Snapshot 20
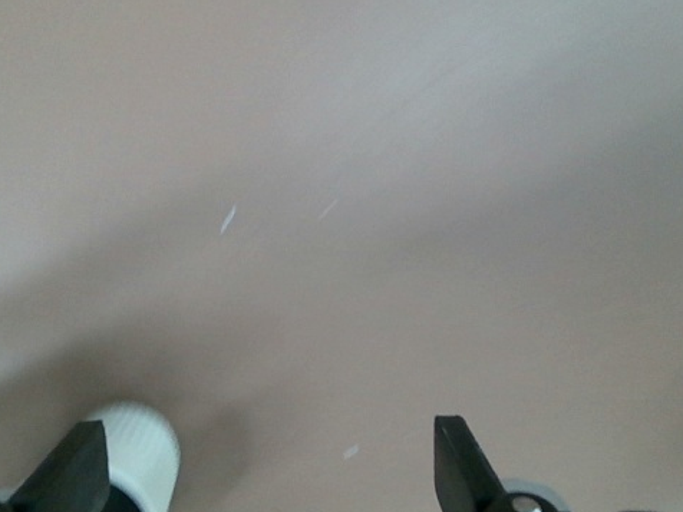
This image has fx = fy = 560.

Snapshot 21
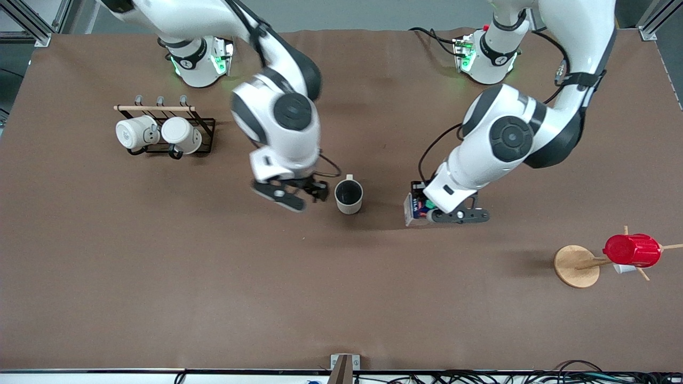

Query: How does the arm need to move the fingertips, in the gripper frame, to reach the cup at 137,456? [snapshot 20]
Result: 8.8 cm left, 9.2 cm down, 14.8 cm forward
